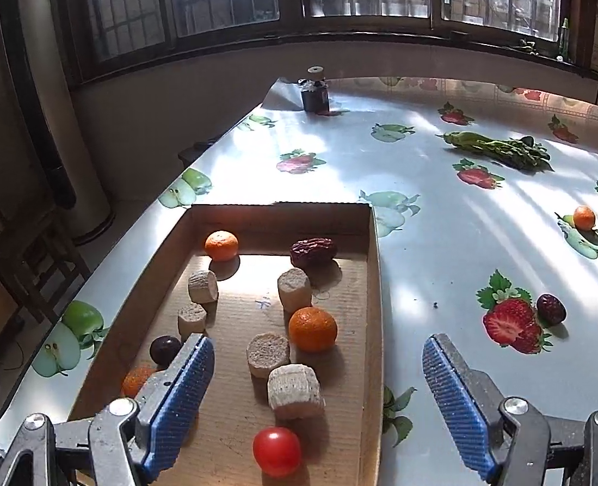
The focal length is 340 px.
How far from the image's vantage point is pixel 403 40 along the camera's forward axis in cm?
107.9

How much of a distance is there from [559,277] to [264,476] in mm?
325

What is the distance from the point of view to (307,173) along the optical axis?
46.4 cm

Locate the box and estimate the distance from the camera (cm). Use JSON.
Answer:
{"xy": [375, 317], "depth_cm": 23.8}

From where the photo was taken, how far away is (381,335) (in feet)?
0.70

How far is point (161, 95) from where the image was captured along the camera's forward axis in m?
1.46

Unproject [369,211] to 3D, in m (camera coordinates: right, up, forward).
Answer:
(0.070, 0.031, 0.329)

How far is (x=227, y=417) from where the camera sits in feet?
0.68

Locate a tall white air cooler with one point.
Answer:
[43, 99]

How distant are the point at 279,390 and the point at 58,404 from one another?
204mm

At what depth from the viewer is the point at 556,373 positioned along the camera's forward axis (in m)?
0.19

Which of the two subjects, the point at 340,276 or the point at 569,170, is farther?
the point at 569,170

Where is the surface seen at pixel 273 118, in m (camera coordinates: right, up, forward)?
(-0.054, 0.257, 0.660)

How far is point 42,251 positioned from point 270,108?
1609mm

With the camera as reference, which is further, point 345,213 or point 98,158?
point 98,158

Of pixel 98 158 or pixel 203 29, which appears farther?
pixel 98 158

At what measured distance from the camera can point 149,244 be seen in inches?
14.09

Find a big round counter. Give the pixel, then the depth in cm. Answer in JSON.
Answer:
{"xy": [430, 229], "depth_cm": 34.5}

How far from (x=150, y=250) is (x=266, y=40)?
1.21 m

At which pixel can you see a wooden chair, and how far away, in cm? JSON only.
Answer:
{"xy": [32, 257], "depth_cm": 141.4}

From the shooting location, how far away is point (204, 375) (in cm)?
10.6
